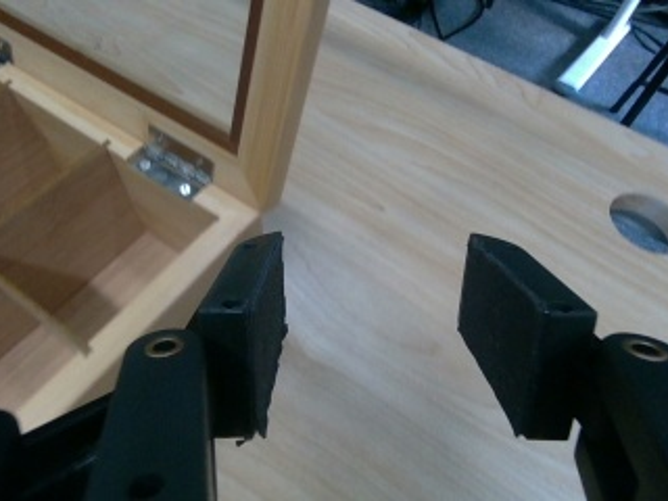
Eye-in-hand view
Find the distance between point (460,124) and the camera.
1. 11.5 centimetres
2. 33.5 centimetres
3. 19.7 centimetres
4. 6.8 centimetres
2
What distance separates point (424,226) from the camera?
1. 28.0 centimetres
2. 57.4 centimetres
1
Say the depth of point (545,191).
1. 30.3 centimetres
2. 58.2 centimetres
1
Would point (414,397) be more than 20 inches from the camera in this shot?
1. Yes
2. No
2
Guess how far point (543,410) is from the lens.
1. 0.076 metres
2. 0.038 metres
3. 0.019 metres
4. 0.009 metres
1
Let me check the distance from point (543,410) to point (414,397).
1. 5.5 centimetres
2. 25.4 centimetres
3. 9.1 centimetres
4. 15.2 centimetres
4
